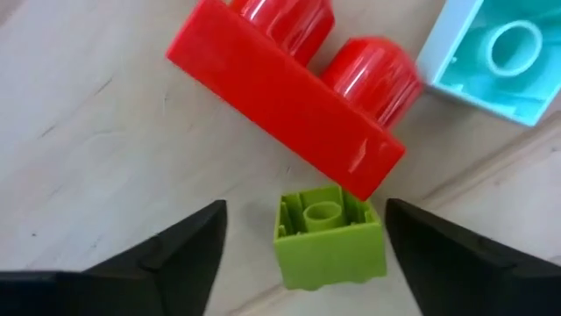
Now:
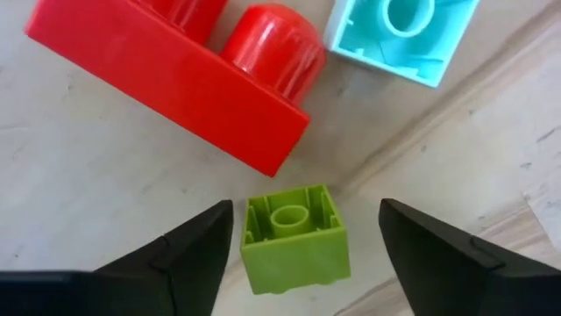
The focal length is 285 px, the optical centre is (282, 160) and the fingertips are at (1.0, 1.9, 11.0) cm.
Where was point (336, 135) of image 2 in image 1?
[410, 162]
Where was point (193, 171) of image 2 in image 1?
[266, 184]
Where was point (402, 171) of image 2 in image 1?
[472, 203]
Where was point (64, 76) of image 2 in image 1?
[165, 89]
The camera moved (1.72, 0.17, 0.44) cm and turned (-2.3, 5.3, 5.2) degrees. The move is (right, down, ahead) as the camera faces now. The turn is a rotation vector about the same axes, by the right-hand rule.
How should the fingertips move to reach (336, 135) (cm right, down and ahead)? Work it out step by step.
Match in image 1: (410, 162)
Lens distortion: small
With the camera's turn undone = (410, 162) rotated by (2.3, -5.3, -5.2) degrees = (379, 141)
Disparity in x = 379 - 336 = 43 px
Pixels from centre = 379 - 282 = 97 px
Depth = (focal length × move right - pixels from centre × move ahead) / disparity = (285 × 1.72 - 97 × 0.44) / 43 = (490.2 - 42.68) / 43 = 447.52 / 43 = 10.4 cm
Right of the camera = (x - centre x) × depth / focal length = (336 - 282) × 10.4 / 285 = 2.0 cm
Down from the camera = (y - centre y) × depth / focal length = (135 - 160) × 10.4 / 285 = -0.9 cm
From the fingertips = (right, down, depth) - fingertips = (2.0, -0.9, 10.4) - (1.0, 1.9, 11.0) = (1.0, -2.8, -0.6) cm
Is that point where the fingertips would close? no
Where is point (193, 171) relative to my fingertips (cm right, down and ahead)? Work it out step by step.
Match in image 1: (266, 184)
Lens distortion: small
With the camera's turn undone = (266, 184) rotated by (2.3, -5.3, -5.2) degrees = (241, 175)
Disparity in x = 241 - 193 = 48 px
Pixels from centre = 241 - 282 = -41 px
Depth = (focal length × move right - pixels from centre × move ahead) / disparity = (285 × 1.72 - (-41) × 0.44) / 48 = (490.2 - (-18.04)) / 48 = 508.24 / 48 = 10.6 cm
Right of the camera = (x - centre x) × depth / focal length = (193 - 282) × 10.6 / 285 = -3.3 cm
Down from the camera = (y - centre y) × depth / focal length = (171 - 160) × 10.6 / 285 = 0.4 cm
From the fingertips = (right, down, depth) - fingertips = (-3.3, 0.4, 10.6) - (1.0, 1.9, 11.0) = (-4.3, -1.5, -0.4) cm
Is that point where the fingertips would close? maybe
